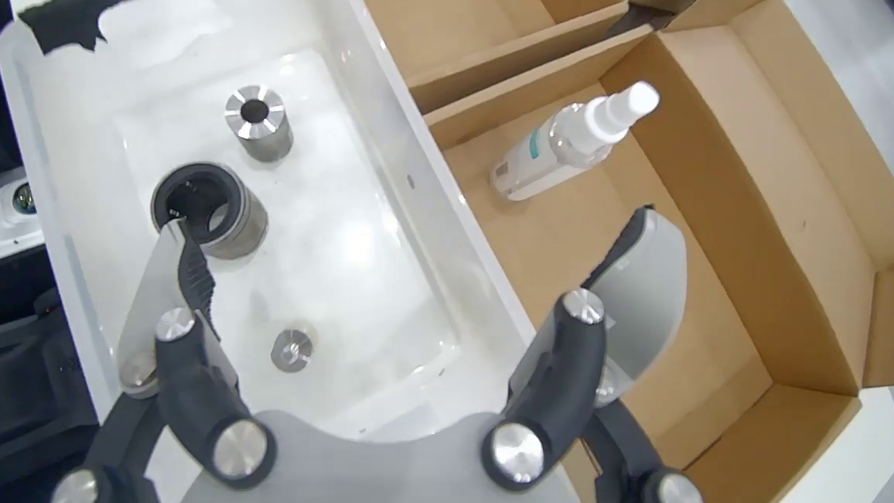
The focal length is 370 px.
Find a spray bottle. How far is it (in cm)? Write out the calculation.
Position in the image: (578, 135)
Edges: (558, 112), (591, 166)
Span in the image = sqrt((591 - 558)^2 + (166 - 112)^2) = 63 px
Physical span ≈ 3.6 cm
Distance from the camera = focal length * physical span / span in the image = 370 * 3.6 / 63 = 21.1 cm
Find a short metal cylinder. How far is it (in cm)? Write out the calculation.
Position in the image: (255, 110)
Edges: (233, 132), (286, 115)
Span in the image = sqrt((286 - 233)^2 + (132 - 115)^2) = 56 px
Physical span ≈ 3.5 cm
Distance from the camera = focal length * physical span / span in the image = 370 * 3.5 / 56 = 23.1 cm
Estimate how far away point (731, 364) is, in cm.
28.6
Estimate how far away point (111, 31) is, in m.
0.214
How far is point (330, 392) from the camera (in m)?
0.255
